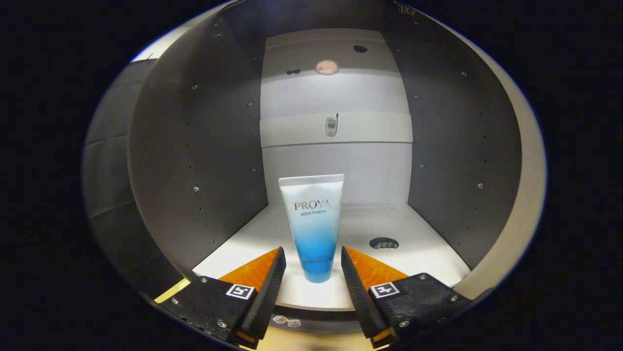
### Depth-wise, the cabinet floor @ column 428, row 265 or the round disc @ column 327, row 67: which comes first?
The cabinet floor.

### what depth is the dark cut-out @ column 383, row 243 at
20.5 cm.

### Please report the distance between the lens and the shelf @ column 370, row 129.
29.6 cm.

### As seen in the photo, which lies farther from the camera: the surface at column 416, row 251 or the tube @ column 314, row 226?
The surface at column 416, row 251.

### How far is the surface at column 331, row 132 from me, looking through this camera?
30.8 cm.

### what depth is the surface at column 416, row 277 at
6.5 cm.

